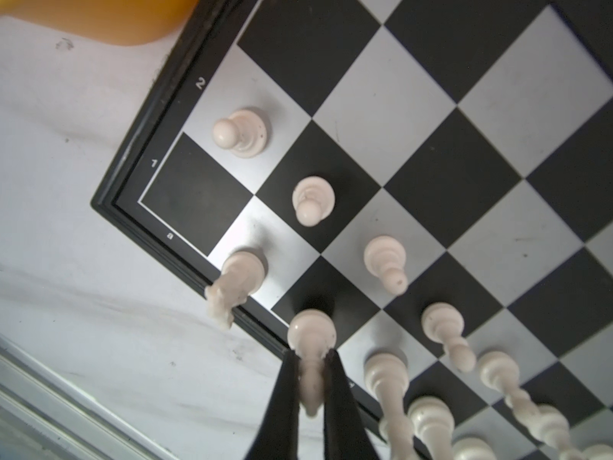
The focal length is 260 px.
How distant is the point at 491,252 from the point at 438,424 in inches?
2.97

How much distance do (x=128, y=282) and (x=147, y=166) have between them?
7.6cm

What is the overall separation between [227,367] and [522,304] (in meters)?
0.154

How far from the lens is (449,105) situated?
8.7 cm

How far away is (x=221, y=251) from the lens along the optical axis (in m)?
0.113

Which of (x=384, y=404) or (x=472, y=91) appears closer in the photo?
(x=472, y=91)

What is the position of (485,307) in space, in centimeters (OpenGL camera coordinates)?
(7.5, -3.0, -10.9)

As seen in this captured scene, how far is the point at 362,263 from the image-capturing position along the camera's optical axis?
10.8 centimetres

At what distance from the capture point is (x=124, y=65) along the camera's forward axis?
112 millimetres

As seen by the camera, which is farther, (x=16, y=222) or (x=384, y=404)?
(x=16, y=222)

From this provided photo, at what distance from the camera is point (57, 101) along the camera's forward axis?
120mm

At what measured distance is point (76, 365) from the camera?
0.172 meters

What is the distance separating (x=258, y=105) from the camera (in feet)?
0.305

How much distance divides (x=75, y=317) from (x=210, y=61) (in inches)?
6.46

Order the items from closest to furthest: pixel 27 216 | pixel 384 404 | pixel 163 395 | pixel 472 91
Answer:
pixel 472 91
pixel 384 404
pixel 27 216
pixel 163 395

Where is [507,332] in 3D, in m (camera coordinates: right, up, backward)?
(0.086, -0.041, -0.111)

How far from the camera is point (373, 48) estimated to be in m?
0.084

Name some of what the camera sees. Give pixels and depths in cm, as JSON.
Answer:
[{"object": "board", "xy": [468, 179], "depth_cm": 9.4}]
